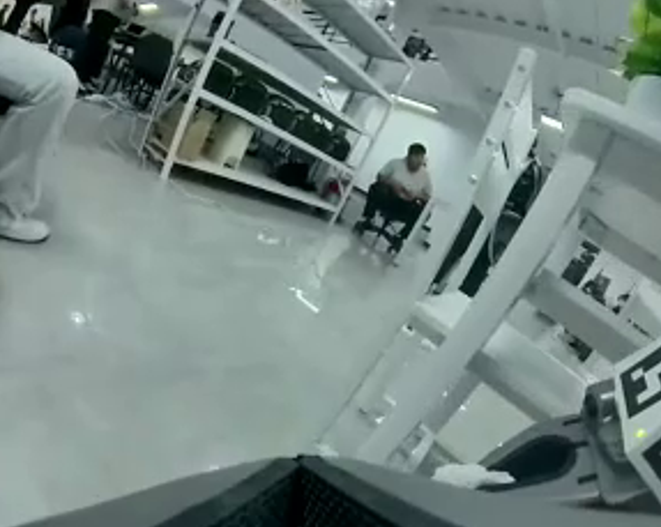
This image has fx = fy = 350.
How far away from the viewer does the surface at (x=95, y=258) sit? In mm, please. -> 956 millimeters
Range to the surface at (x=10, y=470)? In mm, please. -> 334 millimeters
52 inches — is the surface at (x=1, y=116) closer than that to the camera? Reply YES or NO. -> YES
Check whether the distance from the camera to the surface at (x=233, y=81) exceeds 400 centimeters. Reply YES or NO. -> NO
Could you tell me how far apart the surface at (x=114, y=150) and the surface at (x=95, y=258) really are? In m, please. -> 1.830 meters
